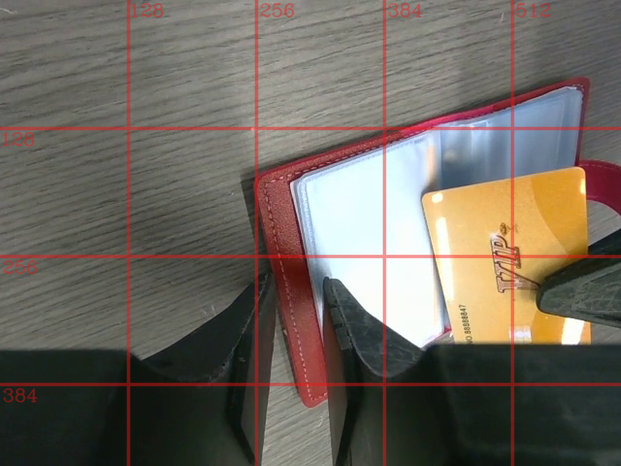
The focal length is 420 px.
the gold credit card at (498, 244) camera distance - 163 mm.
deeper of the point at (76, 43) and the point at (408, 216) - The point at (408, 216).
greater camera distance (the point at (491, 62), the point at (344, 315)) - The point at (491, 62).
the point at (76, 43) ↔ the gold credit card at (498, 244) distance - 154 mm.
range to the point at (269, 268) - 150 mm.
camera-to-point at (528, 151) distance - 177 mm.
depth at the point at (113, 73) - 108 mm.
